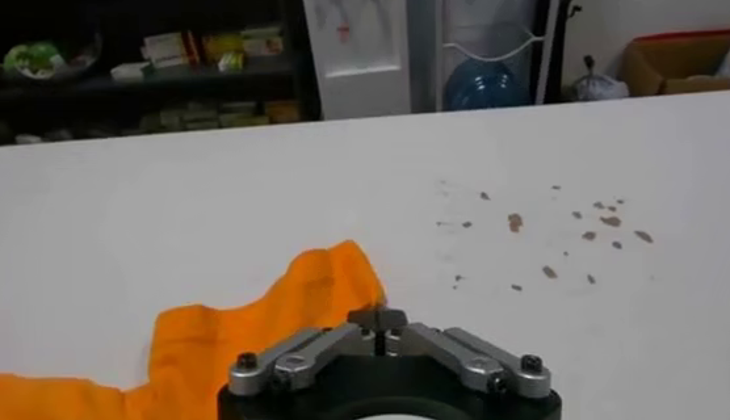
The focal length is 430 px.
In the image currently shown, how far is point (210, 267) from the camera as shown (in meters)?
0.267

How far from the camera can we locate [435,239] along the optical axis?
26.5cm

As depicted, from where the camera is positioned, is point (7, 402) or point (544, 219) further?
point (544, 219)

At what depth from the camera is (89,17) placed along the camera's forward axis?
5.336ft

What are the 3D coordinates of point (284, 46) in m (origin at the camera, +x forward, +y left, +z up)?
(1.527, 0.289, 0.582)

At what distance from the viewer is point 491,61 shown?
1.360 metres

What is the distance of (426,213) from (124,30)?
1824mm

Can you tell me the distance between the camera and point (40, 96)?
149.9 centimetres

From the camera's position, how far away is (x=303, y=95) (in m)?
1.505

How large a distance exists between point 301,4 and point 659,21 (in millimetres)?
1309

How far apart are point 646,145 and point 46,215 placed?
0.462 meters

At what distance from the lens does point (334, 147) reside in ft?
1.191

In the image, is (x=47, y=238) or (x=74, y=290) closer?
(x=74, y=290)

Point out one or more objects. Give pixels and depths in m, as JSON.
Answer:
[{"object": "orange sleeve", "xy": [269, 305], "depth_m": 0.234}]

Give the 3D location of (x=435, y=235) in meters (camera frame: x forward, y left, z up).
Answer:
(0.268, -0.043, -0.016)

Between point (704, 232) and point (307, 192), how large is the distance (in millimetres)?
247

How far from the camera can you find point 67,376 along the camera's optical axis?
21.5cm

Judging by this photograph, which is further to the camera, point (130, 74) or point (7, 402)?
point (130, 74)
